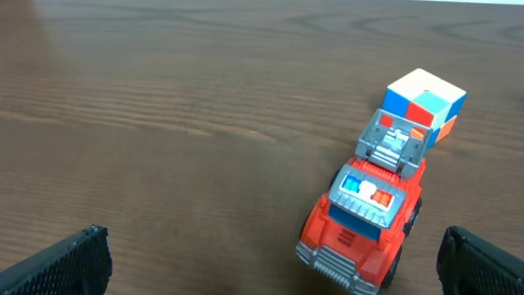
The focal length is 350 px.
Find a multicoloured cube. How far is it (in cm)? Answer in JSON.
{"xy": [422, 98], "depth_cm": 29.4}
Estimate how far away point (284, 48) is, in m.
0.455
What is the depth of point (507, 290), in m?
0.070
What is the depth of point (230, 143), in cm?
32.6
